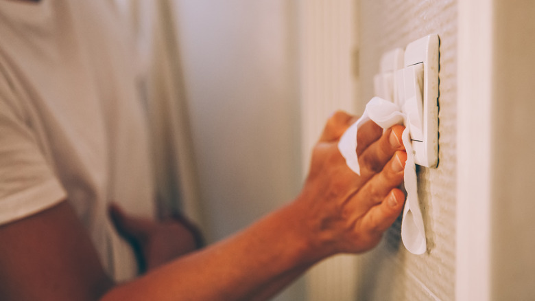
Input: Quick question, how long is the double light switch @ (x=415, y=93)? No need to be exact. Don't use digits.
Output: Eighty millimetres
Input: How far is the double light switch @ (x=415, y=93) away from the white light switch plate @ (x=429, y=97)? No need to be exact. Don't use digits.
Output: Eleven millimetres
Input: What's the depth to the double light switch @ (x=415, y=93)? No need to be exact. Don't use digits.
Output: Two hundred sixty millimetres
Input: Need to know how long the white light switch plate @ (x=429, y=97) is before moving on. No need to be exact. Don't use digits.
Output: Eighty-two millimetres
Input: Camera distance of the white light switch plate @ (x=429, y=97)? No need to be exact. Don't use digits.
Output: Two hundred fifty-one millimetres
